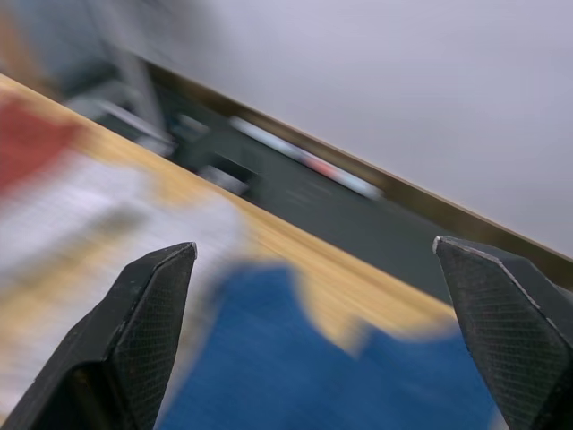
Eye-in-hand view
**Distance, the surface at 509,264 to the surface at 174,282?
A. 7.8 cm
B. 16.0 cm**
A.

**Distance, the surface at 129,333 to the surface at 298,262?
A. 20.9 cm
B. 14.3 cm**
A.

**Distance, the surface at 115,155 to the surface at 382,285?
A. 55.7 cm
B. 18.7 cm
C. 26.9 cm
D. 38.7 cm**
C.

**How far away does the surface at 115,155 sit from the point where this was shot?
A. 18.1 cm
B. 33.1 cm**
B.

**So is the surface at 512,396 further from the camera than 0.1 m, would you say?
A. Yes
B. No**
B.

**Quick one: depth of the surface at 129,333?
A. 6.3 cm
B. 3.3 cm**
A.

